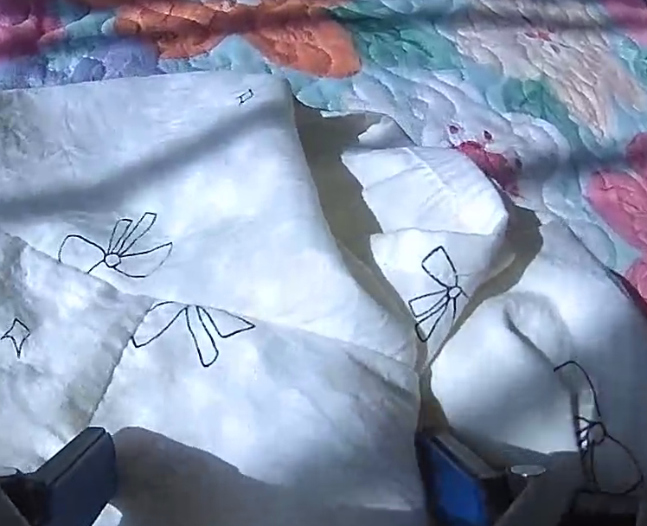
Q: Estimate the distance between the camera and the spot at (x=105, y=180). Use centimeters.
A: The camera is 19.2 centimetres from the spot at (x=105, y=180).
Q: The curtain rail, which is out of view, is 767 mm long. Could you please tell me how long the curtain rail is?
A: The curtain rail is 767 mm long.
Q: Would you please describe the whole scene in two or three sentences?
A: A white fabric item printed with thin, dark outlines of bow-like or petal shapes is spread loosely over a bright, floral-looking quilted cover. Strong light falls across the fabrics and leaves several shadows. Two dark gripper fingers reach in from the bottom of the view.
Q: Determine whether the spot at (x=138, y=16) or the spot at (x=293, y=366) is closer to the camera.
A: I'd say the spot at (x=293, y=366).
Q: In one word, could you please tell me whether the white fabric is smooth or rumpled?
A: Rumpled
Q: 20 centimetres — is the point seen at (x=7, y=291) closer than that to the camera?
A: yes
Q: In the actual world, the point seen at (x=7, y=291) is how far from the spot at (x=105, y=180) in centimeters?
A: Estimated: 4.6 centimetres.
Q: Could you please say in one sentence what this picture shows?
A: A rumpled white cloth with dark outlined bow-like or floral designs lies on a colourful quilted cover, with two gripper fingers visible at the bottom edge.
